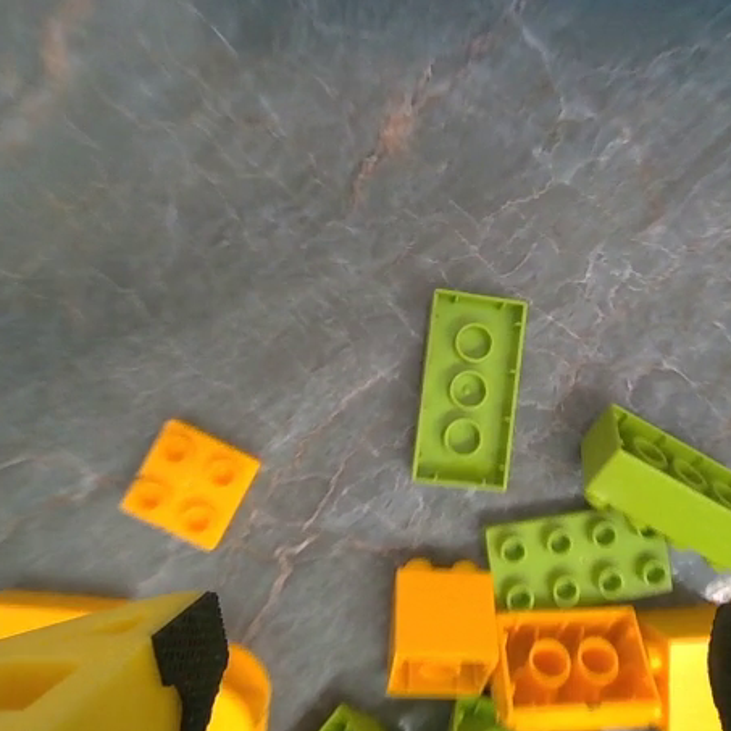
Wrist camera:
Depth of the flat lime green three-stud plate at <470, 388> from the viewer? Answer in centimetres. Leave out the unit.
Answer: 21.3
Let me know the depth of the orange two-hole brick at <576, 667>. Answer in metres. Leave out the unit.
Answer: 0.198
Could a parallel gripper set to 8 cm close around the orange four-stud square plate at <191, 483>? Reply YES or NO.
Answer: YES
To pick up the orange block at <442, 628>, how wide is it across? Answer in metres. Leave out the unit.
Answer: 0.032
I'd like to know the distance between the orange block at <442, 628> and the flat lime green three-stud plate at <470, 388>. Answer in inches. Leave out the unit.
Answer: 3.0
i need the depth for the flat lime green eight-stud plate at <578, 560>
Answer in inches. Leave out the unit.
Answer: 8.5
